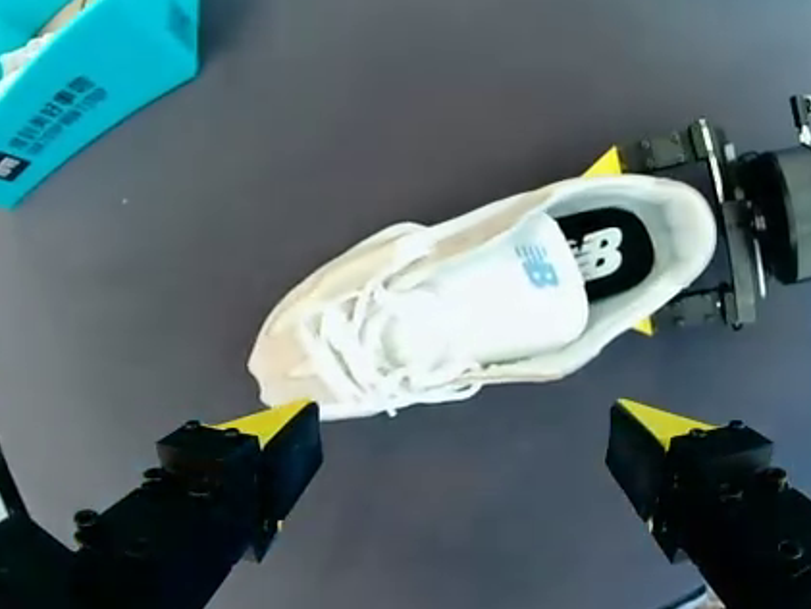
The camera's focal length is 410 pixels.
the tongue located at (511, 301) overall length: 4.0 in
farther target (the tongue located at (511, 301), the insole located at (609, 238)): the insole
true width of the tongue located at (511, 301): 2.2 in
